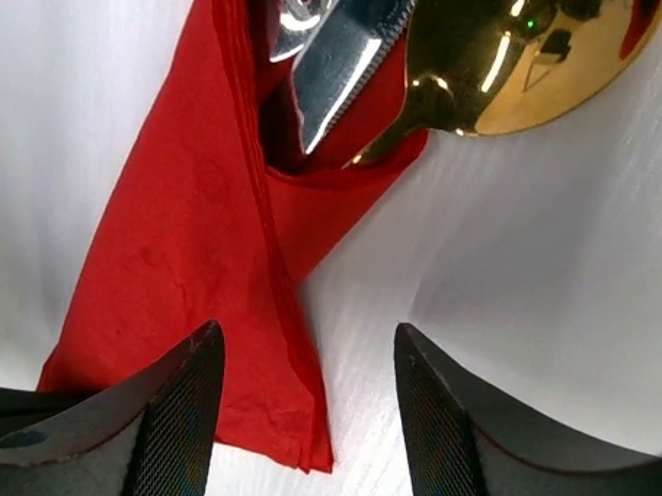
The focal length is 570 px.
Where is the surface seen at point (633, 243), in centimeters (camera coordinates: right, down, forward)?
(6.4, -0.1, 12.2)

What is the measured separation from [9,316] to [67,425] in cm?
19.2

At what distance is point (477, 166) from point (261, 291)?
6.5 centimetres

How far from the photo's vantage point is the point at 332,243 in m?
0.146

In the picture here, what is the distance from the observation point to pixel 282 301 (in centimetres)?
15.6

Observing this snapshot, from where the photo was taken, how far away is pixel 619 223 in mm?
121

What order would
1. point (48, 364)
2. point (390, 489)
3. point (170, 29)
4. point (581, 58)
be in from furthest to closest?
point (48, 364), point (390, 489), point (170, 29), point (581, 58)

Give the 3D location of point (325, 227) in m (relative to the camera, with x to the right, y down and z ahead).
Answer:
(-0.001, -0.005, 0.140)

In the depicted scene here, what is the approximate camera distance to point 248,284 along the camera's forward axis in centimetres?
15.6

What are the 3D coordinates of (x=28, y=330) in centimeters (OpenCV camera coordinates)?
(-13.1, 3.6, 24.1)

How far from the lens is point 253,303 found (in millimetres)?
158

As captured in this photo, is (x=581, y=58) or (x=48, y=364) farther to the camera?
(x=48, y=364)

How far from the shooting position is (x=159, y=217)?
15.6 cm

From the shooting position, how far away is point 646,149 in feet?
0.374

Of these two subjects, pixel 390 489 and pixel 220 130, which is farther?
pixel 390 489

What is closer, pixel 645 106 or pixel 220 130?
pixel 645 106

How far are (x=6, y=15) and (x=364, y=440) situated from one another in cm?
17.3

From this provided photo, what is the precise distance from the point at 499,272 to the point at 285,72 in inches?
2.76

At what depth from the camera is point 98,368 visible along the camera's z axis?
196mm

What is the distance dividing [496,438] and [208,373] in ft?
0.229

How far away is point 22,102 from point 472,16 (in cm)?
15.1

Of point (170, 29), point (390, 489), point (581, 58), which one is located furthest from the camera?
point (390, 489)

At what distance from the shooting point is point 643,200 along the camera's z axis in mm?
118
